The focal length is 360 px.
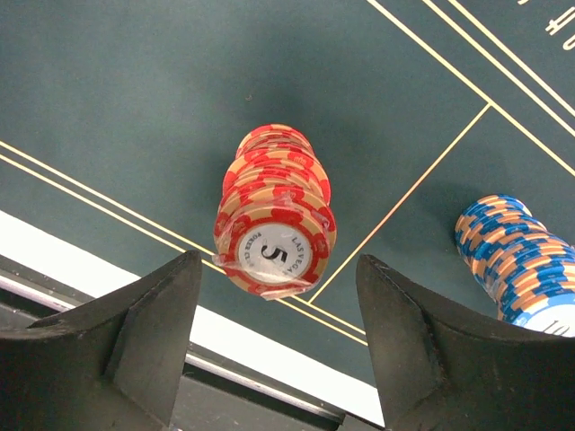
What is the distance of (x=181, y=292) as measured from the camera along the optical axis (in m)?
0.120

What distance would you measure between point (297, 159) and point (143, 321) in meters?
0.083

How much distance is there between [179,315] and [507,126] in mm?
172

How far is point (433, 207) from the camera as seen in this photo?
0.634ft

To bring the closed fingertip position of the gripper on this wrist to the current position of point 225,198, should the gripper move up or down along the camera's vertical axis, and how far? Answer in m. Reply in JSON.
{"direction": "up", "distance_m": 0.024}

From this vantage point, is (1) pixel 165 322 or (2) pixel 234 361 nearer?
(1) pixel 165 322

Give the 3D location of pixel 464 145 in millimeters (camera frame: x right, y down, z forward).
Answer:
(90, -34, 177)

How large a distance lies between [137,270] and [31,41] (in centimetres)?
12.8

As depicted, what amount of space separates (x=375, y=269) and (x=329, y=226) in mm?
22

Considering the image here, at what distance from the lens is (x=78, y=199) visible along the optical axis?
0.628ft

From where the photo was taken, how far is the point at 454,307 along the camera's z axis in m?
0.089

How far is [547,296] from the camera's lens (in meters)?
0.139

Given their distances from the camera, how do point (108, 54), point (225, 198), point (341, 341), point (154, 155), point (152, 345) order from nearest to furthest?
point (152, 345) < point (225, 198) < point (108, 54) < point (154, 155) < point (341, 341)

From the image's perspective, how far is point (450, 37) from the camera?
0.504 ft

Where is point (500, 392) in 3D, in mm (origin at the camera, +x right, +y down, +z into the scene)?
(34, 29, 56)

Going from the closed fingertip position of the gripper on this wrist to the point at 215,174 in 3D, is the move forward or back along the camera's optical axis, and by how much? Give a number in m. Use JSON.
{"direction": "forward", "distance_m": 0.035}

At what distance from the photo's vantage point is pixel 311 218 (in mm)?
119

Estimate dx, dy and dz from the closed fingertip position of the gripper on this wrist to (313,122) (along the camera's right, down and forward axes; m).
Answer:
(0.016, -0.063, 0.022)

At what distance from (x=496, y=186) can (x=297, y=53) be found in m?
0.125

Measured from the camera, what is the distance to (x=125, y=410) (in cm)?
7.8

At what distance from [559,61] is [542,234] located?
7.9 cm

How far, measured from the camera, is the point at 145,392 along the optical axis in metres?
0.089

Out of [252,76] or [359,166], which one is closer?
[252,76]

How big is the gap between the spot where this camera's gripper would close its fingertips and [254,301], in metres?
0.086

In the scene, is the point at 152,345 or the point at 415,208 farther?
the point at 415,208

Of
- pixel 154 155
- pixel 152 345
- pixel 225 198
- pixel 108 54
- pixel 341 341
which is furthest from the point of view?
pixel 341 341

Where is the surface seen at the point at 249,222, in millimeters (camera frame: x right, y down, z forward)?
(-12, 3, 119)
